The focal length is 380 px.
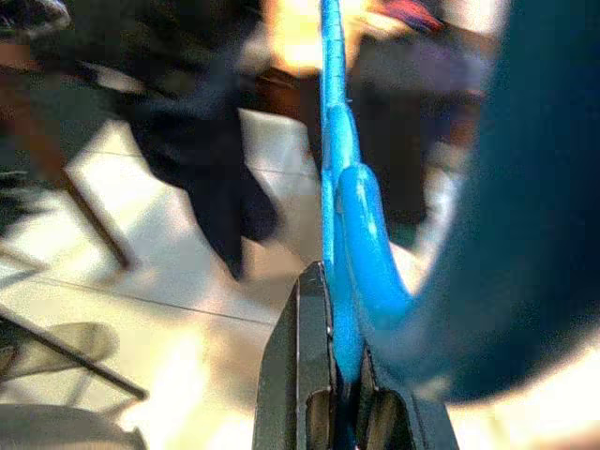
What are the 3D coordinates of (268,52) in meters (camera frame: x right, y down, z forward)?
(-0.031, -0.162, 0.372)

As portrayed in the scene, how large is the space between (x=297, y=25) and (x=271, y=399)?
345 mm

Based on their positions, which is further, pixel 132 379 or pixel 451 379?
pixel 132 379

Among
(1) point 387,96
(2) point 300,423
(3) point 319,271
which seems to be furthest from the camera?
(1) point 387,96

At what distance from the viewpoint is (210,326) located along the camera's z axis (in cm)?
95.0

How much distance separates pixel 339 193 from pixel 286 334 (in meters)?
0.029

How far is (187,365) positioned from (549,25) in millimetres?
977

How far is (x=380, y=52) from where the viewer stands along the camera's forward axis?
0.346m

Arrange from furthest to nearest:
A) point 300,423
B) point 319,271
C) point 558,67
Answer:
point 319,271
point 300,423
point 558,67

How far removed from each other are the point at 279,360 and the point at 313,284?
0.065 ft

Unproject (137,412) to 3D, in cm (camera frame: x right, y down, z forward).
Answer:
(-36.1, 42.8, 83.4)

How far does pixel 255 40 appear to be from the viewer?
1.180 feet

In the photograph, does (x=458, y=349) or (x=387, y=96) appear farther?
(x=387, y=96)

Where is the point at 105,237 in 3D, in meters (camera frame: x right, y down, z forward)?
(-0.518, 0.051, 1.005)

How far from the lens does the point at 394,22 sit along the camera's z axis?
35.8 centimetres

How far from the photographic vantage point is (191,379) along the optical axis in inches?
34.19

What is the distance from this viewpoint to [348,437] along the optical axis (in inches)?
2.81

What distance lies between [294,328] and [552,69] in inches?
2.28

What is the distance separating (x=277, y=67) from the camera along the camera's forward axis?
1.232 feet

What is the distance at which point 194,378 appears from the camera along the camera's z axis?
2.852 ft

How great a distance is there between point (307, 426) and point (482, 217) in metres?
0.043

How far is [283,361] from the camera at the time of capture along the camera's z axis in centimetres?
6.8

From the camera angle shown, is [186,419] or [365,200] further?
[186,419]
